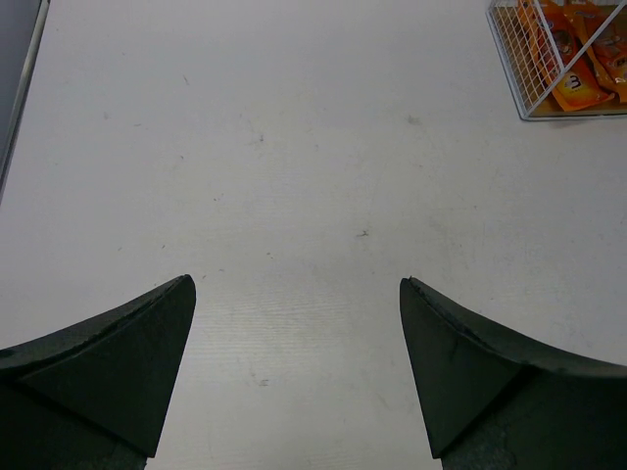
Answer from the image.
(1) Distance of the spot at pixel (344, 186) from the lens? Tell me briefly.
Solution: Depth: 447 mm.
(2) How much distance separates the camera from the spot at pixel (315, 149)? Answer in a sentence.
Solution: It's 463 mm away.
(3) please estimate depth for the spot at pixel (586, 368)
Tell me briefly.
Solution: Close to 65 mm.
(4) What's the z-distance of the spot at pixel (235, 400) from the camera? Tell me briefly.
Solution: About 360 mm.
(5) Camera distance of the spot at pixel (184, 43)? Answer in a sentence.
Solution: It's roughly 511 mm from the lens.
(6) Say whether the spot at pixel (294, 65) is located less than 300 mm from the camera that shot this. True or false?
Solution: False.
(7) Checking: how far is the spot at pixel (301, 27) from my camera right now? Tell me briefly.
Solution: Somewhere near 531 mm.
